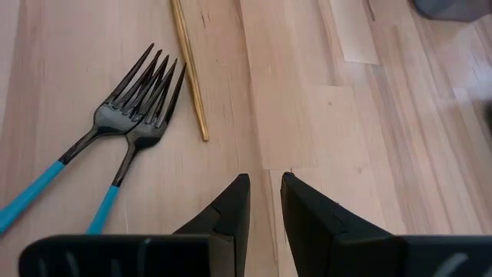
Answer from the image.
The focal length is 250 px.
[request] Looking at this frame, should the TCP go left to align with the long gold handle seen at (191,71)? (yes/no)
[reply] Yes.
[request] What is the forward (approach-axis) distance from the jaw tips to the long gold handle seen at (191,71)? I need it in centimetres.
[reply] 7 centimetres.
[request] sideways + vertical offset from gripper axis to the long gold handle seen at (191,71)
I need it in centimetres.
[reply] 5 centimetres to the left and 4 centimetres up.
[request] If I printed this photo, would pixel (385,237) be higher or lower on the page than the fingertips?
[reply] Lower.
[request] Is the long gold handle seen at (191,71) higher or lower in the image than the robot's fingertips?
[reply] Higher.
